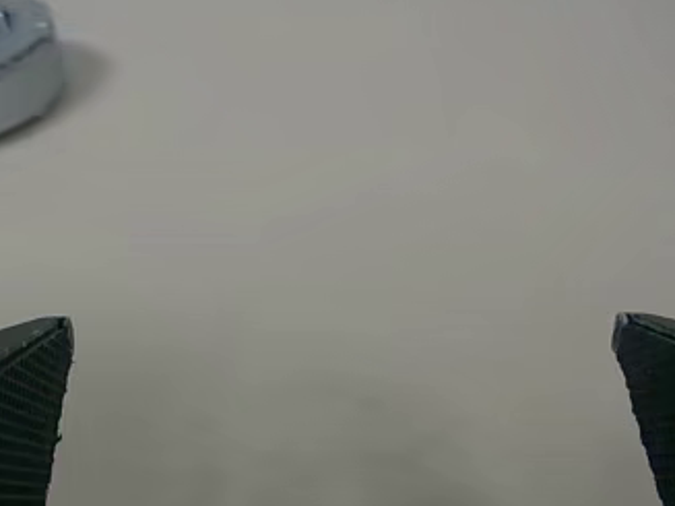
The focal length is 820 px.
Point column 67, row 354 — depth?
A: 10.0 centimetres
B: 32.9 centimetres
C: 18.2 centimetres
Answer:
A
Taking 18 centimetres as the threshold, is point column 38, row 440 beyond it from the camera?
A: Yes
B: No
Answer:
B
Which is closest to the camera between point column 5, row 428 and point column 15, row 44?
A: point column 5, row 428
B: point column 15, row 44
Answer:
A
What distance separates point column 38, row 440 from point column 5, row 428?
Answer:
1.2 centimetres
Point column 25, row 110: less than 10 centimetres from camera?
A: No
B: Yes
Answer:
A
How much distance separates the camera from point column 58, row 387?
A: 9.6 centimetres
B: 19.7 centimetres
C: 4.7 centimetres
Answer:
A
Work out how far point column 653, row 368 is from the camera's viewpoint.
A: 9.9 centimetres
B: 15.0 centimetres
Answer:
A
